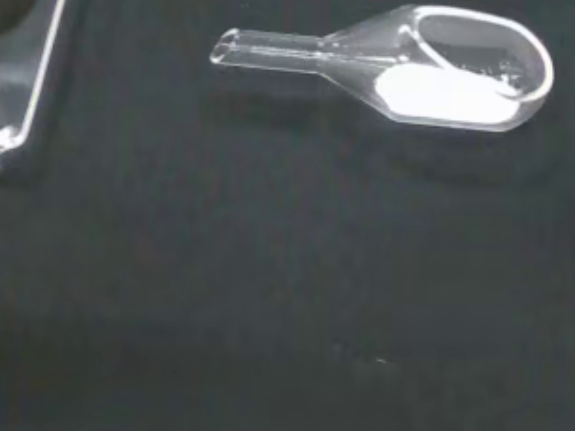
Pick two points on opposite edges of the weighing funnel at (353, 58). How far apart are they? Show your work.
Physical size ≈ 10.9 cm
Opposite edges: (214, 44), (552, 78)
Size in the image = √((552 − 214)² + (78 − 44)²) = 340 px
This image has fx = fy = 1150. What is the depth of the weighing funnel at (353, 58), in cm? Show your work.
Distance = focal length × physical size ÷ size in the image = 1150 × 10.9 ÷ 340 = 36.9 cm
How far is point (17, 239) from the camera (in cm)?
34.6
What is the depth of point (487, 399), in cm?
31.4
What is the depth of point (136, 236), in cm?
34.6
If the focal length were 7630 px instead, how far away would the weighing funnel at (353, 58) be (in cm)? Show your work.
Distance = focal length × physical size ÷ size in the image = 7630 × 10.9 ÷ 340 = 244.6 cm
